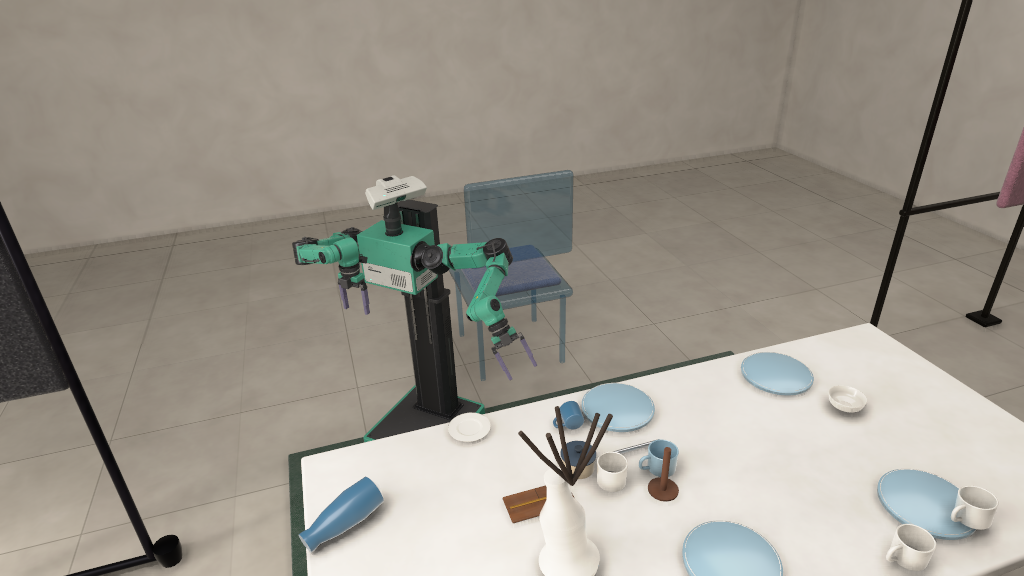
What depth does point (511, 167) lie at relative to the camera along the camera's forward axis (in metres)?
6.285

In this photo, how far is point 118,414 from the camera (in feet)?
11.335

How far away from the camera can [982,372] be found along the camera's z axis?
3.550 metres

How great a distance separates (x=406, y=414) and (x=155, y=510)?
46.21 inches

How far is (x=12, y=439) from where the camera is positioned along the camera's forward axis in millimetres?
3305

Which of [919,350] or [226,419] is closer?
[226,419]

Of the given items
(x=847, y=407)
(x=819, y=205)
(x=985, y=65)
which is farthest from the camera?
(x=819, y=205)

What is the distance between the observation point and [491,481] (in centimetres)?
195.5

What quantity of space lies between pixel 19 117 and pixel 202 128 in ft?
4.091

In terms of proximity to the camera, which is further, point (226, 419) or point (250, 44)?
point (250, 44)

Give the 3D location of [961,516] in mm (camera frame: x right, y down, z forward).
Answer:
(1214, 617, 1737)

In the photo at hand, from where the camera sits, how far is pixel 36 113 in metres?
4.860

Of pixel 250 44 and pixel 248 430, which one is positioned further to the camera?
pixel 250 44

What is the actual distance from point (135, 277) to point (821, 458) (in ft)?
15.743

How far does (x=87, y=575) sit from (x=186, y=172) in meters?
3.696

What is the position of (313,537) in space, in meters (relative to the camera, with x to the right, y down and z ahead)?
(-0.534, 0.671, 1.729)

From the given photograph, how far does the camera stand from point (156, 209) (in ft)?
17.843

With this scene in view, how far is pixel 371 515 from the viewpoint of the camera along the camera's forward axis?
6.085ft

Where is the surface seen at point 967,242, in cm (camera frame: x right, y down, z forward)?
(351.1, -35.1, 495.7)

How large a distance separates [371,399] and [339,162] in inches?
115.40

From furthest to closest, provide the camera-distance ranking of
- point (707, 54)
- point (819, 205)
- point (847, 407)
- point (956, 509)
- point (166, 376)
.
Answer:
point (707, 54)
point (819, 205)
point (166, 376)
point (847, 407)
point (956, 509)

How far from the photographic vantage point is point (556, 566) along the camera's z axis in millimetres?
1617

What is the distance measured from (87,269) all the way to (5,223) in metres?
3.615
